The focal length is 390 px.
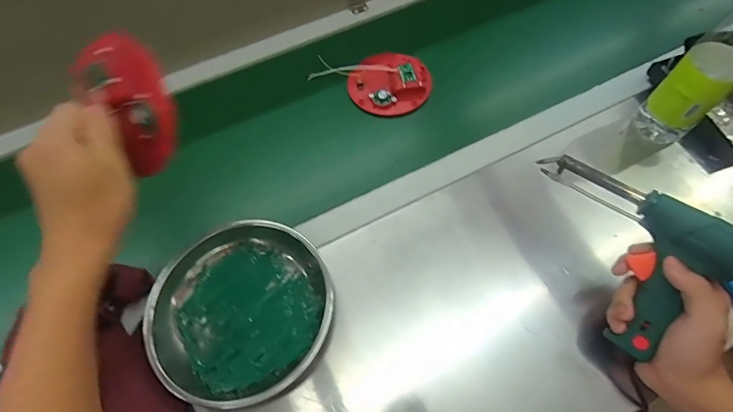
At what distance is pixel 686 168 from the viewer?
0.50 meters

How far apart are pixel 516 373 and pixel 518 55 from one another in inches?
28.24

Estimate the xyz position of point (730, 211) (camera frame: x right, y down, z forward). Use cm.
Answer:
(43.6, 0.7, 47.0)

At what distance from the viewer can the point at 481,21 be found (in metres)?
0.86

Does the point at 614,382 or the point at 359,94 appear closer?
the point at 614,382

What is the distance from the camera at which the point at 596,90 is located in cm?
60.5

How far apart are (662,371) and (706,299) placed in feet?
0.26

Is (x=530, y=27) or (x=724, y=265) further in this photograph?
(x=530, y=27)

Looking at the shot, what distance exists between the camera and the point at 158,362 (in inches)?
15.05

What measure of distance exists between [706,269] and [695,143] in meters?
0.26

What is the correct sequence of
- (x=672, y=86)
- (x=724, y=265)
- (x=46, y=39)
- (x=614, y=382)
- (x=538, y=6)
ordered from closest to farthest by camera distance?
(x=724, y=265), (x=614, y=382), (x=672, y=86), (x=538, y=6), (x=46, y=39)

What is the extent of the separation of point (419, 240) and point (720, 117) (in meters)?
0.43

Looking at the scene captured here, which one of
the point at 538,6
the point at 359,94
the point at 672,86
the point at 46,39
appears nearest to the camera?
the point at 672,86

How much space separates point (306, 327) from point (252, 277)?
3.52 inches

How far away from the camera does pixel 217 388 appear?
38.2 centimetres

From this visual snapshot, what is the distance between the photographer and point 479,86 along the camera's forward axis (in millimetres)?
955

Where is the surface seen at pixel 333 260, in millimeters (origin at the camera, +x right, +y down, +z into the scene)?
(-39, 65, 469)

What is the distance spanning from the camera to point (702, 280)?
0.33 meters

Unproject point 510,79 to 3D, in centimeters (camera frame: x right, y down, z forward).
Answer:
(33.7, -29.8, 92.2)

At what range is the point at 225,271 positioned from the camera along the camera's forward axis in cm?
44.6

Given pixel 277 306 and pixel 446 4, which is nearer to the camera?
pixel 277 306

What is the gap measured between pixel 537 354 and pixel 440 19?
0.74 metres

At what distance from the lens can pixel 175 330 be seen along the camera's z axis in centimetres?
41.3
